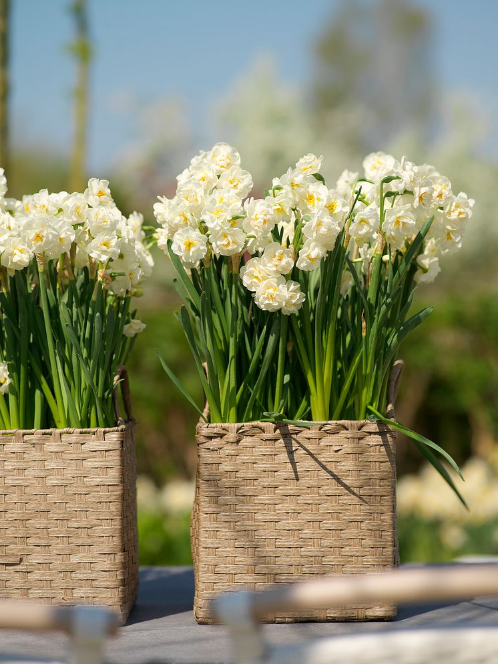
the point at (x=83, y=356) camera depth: 106.8 centimeters
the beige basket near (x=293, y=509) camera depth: 105.5 centimeters
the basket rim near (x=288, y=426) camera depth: 105.3 centimeters
